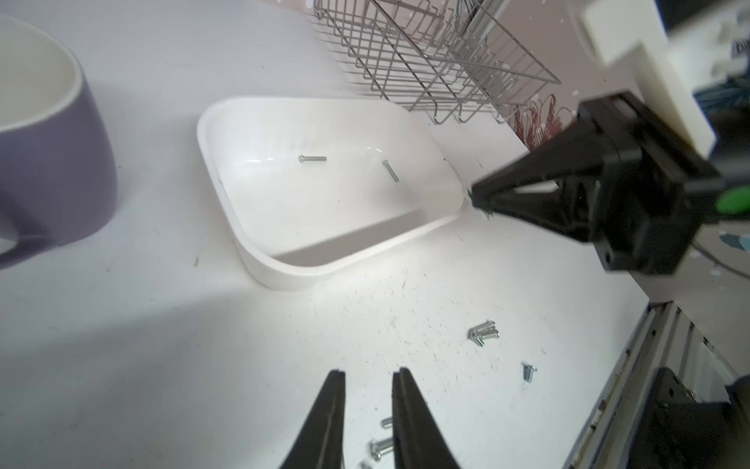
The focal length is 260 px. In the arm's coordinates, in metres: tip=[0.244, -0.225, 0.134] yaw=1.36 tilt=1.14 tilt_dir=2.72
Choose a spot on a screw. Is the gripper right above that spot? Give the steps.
Screw: at (381, 446)
Going straight down, the gripper lands at: (298, 405)
Gap right in the picture ≈ 0.065 m
Gap up in the picture ≈ -0.023 m
Picture right, in the arm's axes = (cos(yaw), sin(yaw)) = (cos(1.36), sin(1.36)) = (0.209, 0.978)
Picture up, in the arm's axes = (-sin(yaw), cos(yaw)) = (-0.978, 0.209)
Move = gap right · picture right + gap up · picture up = 0.065 · (0.209, 0.978) + (-0.023) · (-0.978, 0.209) = (0.036, 0.059) m
Target = tip + move = (0.244, -0.225) + (0.036, 0.059) = (0.280, -0.166) m
Distance to move = √(0.036² + 0.059²) = 0.069 m
Lined up (within 0.02 m)? 0.069 ≥ 0.02, so no
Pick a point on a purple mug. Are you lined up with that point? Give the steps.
Purple mug: at (58, 176)
Going straight down, the gripper lands at: (298, 405)
Gap right in the picture ≈ -0.151 m
Gap up in the picture ≈ 0.084 m
Picture right, in the arm's axes = (cos(yaw), sin(yaw)) = (cos(1.36), sin(1.36)) = (0.209, 0.978)
Picture up, in the arm's axes = (-sin(yaw), cos(yaw)) = (-0.978, 0.209)
Move = gap right · picture right + gap up · picture up = -0.151 · (0.209, 0.978) + 0.084 · (-0.978, 0.209) = (-0.114, -0.130) m
Target = tip + move = (0.244, -0.225) + (-0.114, -0.130) = (0.130, -0.355) m
Distance to move = √((-0.114)² + (-0.130)²) = 0.173 m
Lined up (within 0.02 m)? 0.173 ≥ 0.02, so no
